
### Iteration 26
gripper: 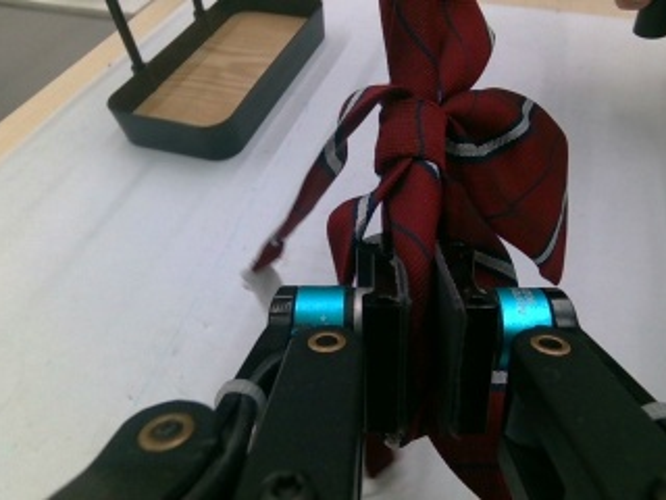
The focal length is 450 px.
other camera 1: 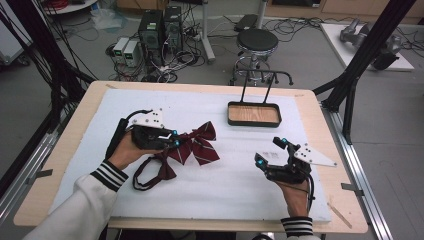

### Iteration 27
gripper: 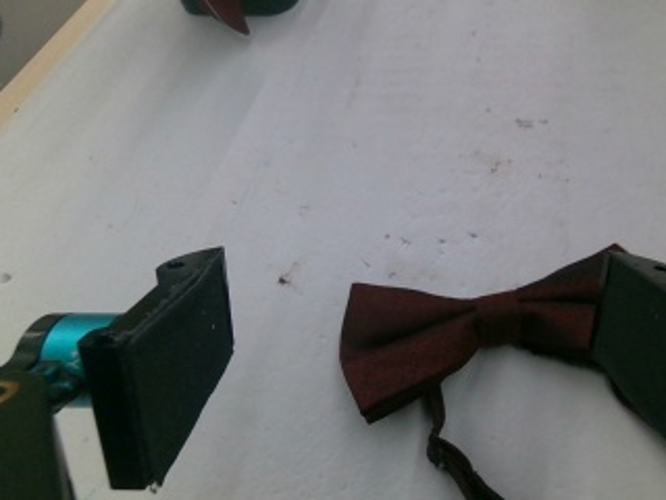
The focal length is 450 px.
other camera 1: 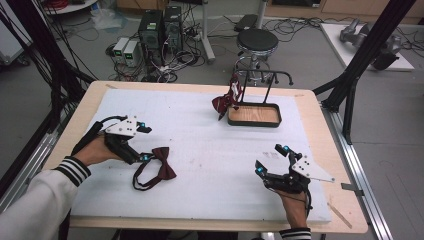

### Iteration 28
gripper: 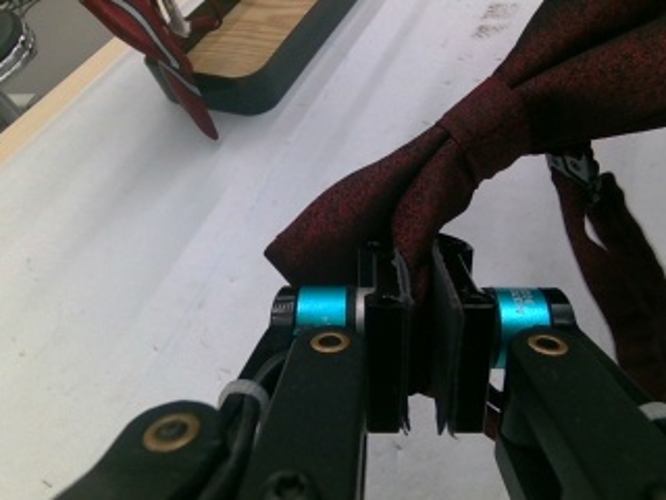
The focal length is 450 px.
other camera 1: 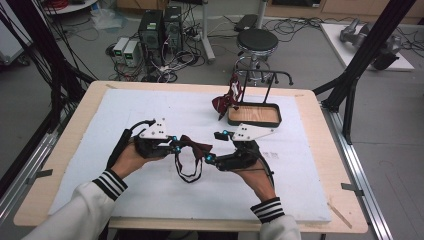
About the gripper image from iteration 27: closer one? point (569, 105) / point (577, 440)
Point (577, 440)

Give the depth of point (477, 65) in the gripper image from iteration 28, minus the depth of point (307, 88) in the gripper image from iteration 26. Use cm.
-7.0 centimeters

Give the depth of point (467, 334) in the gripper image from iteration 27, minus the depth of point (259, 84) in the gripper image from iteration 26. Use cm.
-16.9 centimeters

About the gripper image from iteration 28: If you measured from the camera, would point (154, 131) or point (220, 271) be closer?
Point (220, 271)

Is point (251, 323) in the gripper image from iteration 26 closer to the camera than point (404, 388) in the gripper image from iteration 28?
No

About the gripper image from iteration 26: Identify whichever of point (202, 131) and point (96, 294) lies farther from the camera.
Point (202, 131)

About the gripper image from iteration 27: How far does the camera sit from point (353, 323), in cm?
17.9 centimeters

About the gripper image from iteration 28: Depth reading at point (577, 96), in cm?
8.0 centimeters

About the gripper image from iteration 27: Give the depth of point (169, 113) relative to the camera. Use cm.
29.5 centimeters

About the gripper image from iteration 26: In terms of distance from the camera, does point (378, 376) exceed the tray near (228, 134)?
No

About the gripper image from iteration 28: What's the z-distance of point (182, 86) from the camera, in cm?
27.2 centimeters

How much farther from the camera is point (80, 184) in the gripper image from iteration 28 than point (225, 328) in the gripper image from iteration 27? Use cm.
21.3 centimeters

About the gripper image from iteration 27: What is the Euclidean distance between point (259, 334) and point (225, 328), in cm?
11.0 centimeters

